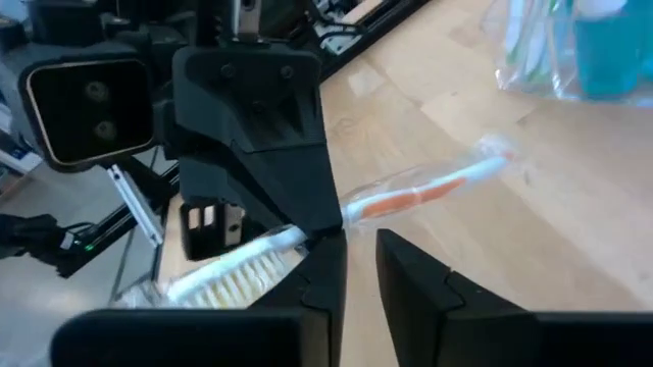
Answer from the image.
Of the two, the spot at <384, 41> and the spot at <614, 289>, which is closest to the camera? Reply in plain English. The spot at <614, 289> is nearer.
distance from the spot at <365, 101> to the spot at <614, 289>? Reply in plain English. Estimated: 33.0 cm.
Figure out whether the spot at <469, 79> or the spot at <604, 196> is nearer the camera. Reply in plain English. Looks like the spot at <604, 196>.
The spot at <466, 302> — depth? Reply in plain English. The depth is 6.0 cm.
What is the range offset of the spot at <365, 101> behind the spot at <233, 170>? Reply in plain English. 31.2 cm farther.
